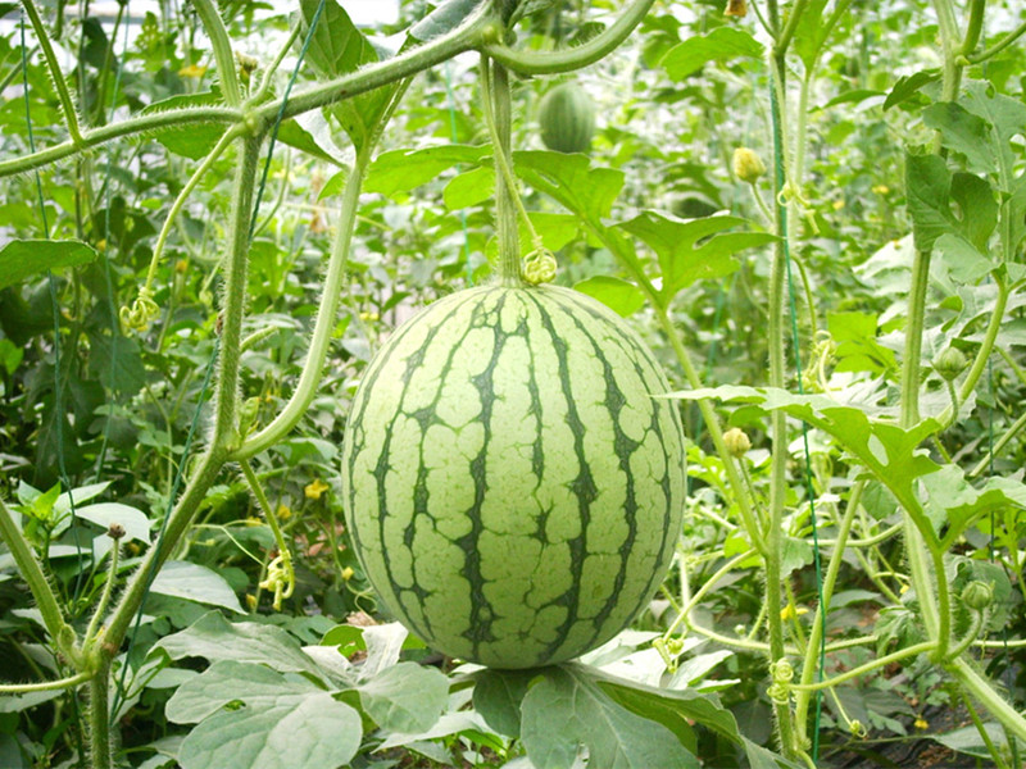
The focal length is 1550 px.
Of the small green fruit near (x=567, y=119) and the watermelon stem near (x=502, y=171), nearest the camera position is the watermelon stem.
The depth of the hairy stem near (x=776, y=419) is 38.6 in.
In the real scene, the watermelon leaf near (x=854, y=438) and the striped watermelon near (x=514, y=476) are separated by 7.0 in, point to point.
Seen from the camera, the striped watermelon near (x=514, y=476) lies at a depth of 30.9 in.
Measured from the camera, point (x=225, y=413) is 33.8 in away.
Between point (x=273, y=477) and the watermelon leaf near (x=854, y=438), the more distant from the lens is point (x=273, y=477).
